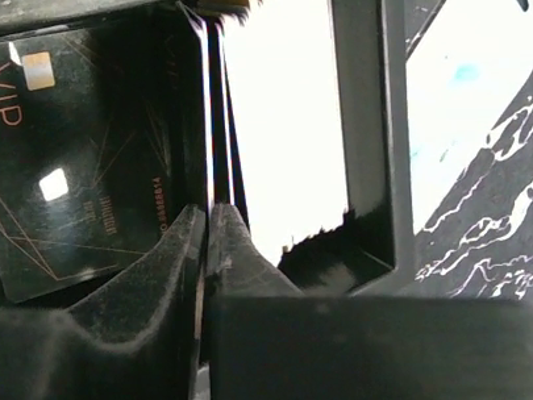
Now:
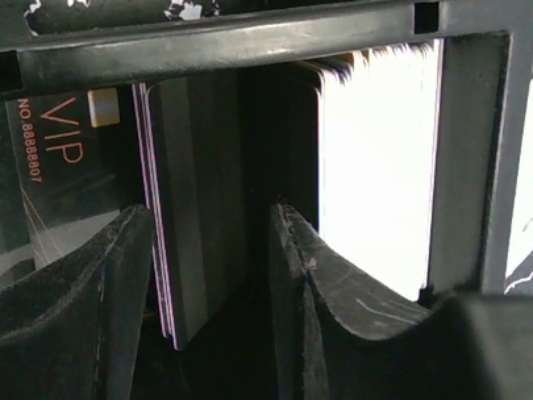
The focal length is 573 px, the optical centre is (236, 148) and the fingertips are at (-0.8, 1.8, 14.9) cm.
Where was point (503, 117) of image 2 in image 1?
[385, 39]
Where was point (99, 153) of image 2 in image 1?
[37, 114]
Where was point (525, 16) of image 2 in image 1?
out of view
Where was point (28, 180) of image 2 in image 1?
out of view
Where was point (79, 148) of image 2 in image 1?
[18, 110]
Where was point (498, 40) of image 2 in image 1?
out of view
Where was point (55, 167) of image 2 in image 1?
out of view
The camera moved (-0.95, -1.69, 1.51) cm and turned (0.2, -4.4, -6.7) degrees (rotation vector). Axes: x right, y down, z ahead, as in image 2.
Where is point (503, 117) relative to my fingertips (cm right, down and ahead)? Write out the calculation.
In image 1: (385, 39)
Lens distortion: small
Without the rotation = (385, 39) rotated by (-0.2, 4.4, 6.7) degrees = (445, 60)
Parallax in x = 445 - 503 = -58 px
Pixels from centre = 445 - 236 = 209 px
Depth = (focal length * move right - pixels from centre * move ahead) / parallax = (573 * (-0.95) - 209 * 1.51) / (-58) = (-544.35 - 315.59) / (-58) = -859.94 / (-58) = 14.8 cm
Right of the camera = (x - centre x) * depth / focal length = (503 - 236) * 14.8 / 573 = 6.9 cm
Down from the camera = (y - centre y) * depth / focal length = (117 - 148) * 14.8 / 573 = -0.8 cm
From the fingertips = (right, down, depth) - fingertips = (6.9, -0.8, 14.8) - (-0.8, 1.8, 14.9) = (7.7, -2.6, -0.1) cm
Between the fingers? no
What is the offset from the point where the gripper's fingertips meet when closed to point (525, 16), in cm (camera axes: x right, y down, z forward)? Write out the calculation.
In image 1: out of view, so can't triangulate
Depth by eye ≈ 13.1 cm
Right of the camera = (x - centre x) * depth / focal length = (525 - 236) * 13.1 / 573 = 6.6 cm
Down from the camera = (y - centre y) * depth / focal length = (16 - 148) * 13.1 / 573 = -3.0 cm
From the fingertips = (right, down, depth) - fingertips = (6.6, -3.0, 13.1) - (-0.8, 1.8, 14.9) = (7.4, -4.8, -1.8) cm
Between the fingers? no
